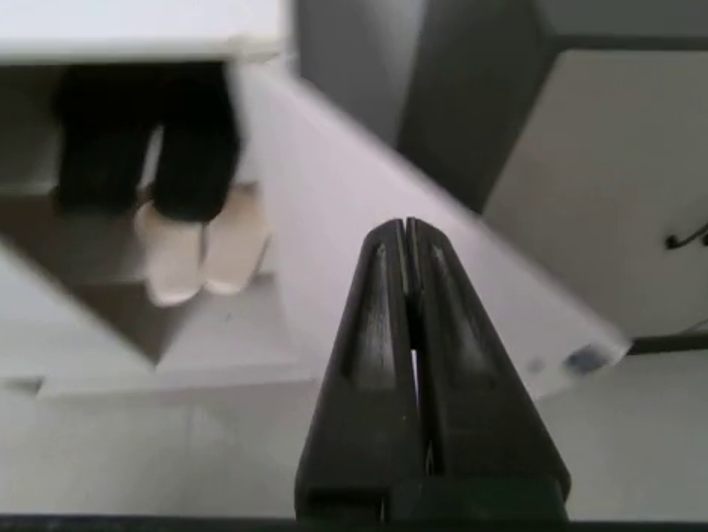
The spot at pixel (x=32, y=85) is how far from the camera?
It's 22.0 in away.

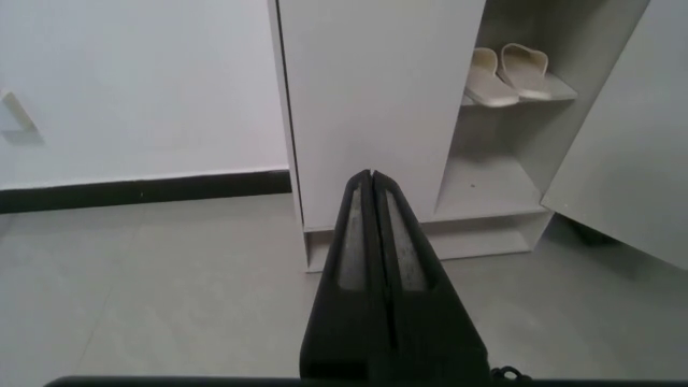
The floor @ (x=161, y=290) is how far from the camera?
It's 28.7 in away.

